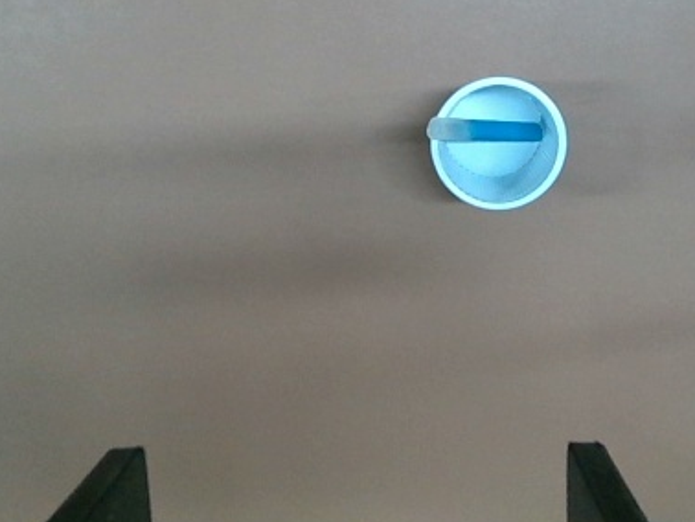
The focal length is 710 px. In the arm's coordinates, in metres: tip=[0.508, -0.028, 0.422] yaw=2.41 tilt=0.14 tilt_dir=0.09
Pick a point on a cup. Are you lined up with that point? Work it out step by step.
Cup: at (484, 175)
Where the gripper would land: (436, 157)
Error right in the image ≈ 0.039 m
Error up in the image ≈ -0.013 m
Image right, in the arm's axes = (cos(yaw), sin(yaw)) = (cos(2.41), sin(2.41)) = (-0.744, 0.668)
Image up, in the arm's axes = (-sin(yaw), cos(yaw)) = (-0.668, -0.744)
Move = error right × image right + error up × image up = 0.039 × (-0.744, 0.668) + (-0.013) × (-0.668, -0.744) = (-0.020, 0.036) m
Goal = tip + move = (0.508, -0.028) + (-0.020, 0.036) = (0.488, 0.008) m
Distance to move = √((-0.020)² + 0.036²) = 0.041 m
Lined up (within 0.02 m)? 0.041 ≥ 0.02, so no
